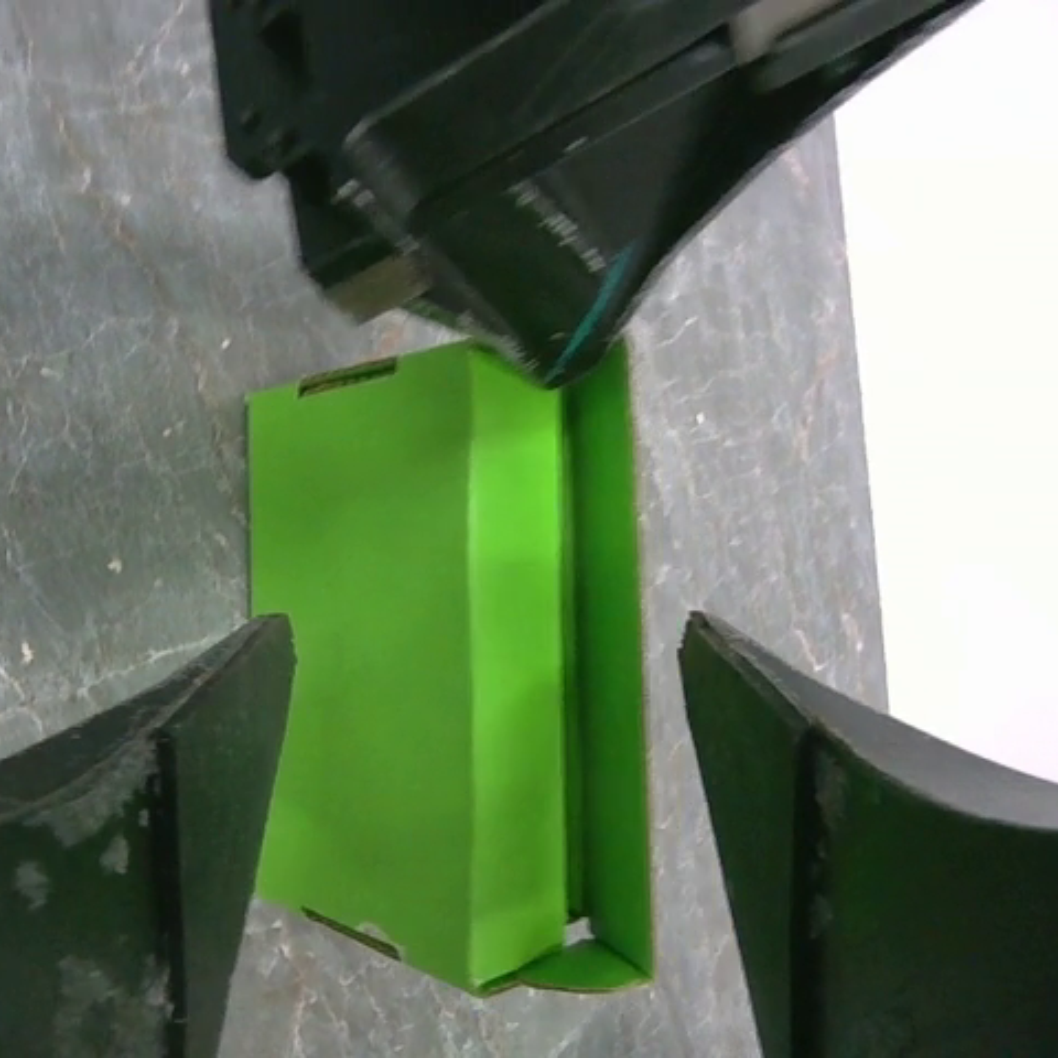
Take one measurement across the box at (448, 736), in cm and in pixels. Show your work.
Real span ≈ 12.4 cm
Opposite edges: (435, 350), (457, 984)
Span in pixels = sqrt((457 - 435)^2 + (984 - 350)^2) = 634 px
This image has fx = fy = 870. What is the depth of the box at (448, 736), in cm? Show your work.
Depth = focal length * real span / span in pixels = 870 * 12.4 / 634 = 17.0 cm
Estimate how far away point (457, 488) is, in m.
0.170
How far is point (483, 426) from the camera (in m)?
0.170
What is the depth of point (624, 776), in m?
0.170
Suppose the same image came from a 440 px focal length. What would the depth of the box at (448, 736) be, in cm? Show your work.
Depth = focal length * real span / span in pixels = 440 * 12.4 / 634 = 8.6 cm
